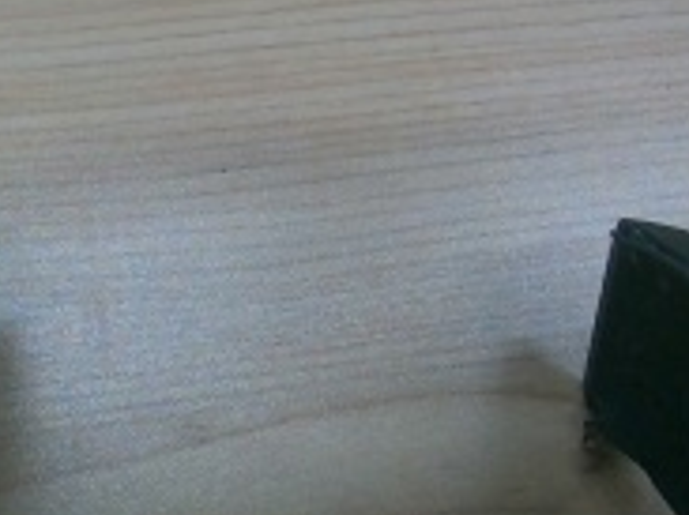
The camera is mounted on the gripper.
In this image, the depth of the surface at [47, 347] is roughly 12.7 cm.
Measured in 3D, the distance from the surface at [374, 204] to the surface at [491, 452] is 4.6 cm.
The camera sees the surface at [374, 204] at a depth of 14.7 cm.
